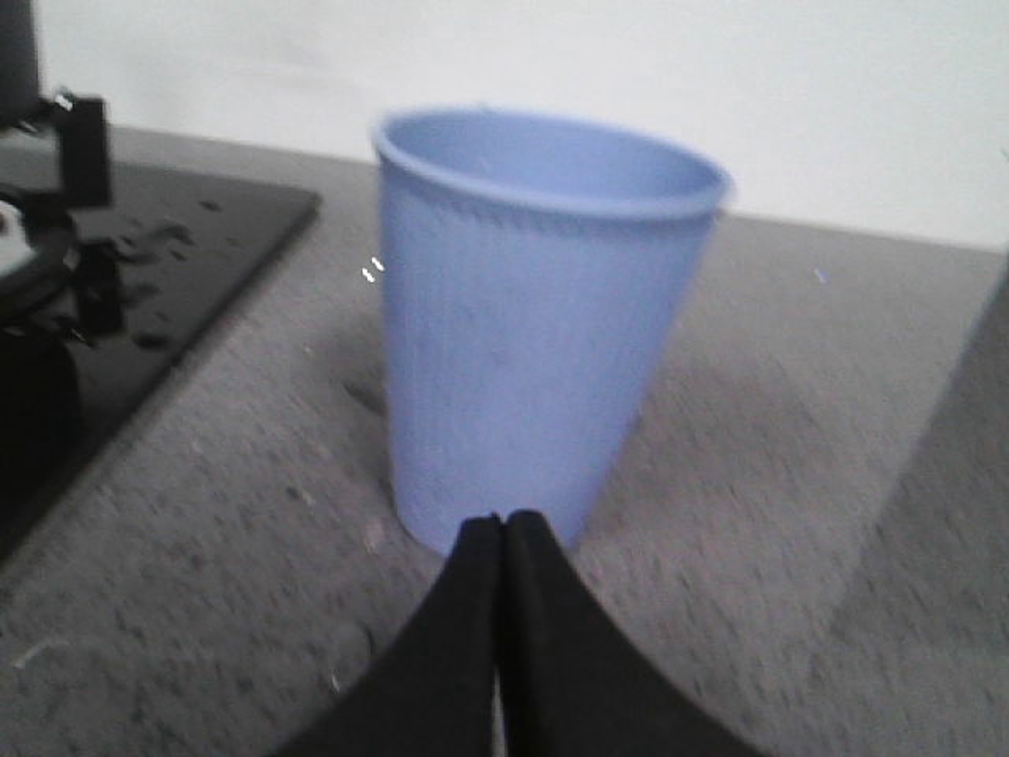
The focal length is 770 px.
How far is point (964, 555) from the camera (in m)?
0.250
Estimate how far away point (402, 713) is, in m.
0.066
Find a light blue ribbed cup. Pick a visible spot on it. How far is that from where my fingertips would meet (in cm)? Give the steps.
Where the fingertips would meet: pixel (519, 573), depth ≈ 11.7 cm
Light blue ribbed cup: pixel (544, 237), depth ≈ 15.5 cm
Forward = object depth − fingertip depth = 15.5 − 11.7 = 3.8 cm
Right of the fingertips ≈ 0.6 cm
Down from the fingertips ≈ -5.6 cm
Total distance = √(forward² + right² + down²) = √(3.8² + 0.6² + (-5.6)²) = 6.8 cm
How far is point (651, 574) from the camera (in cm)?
21.7
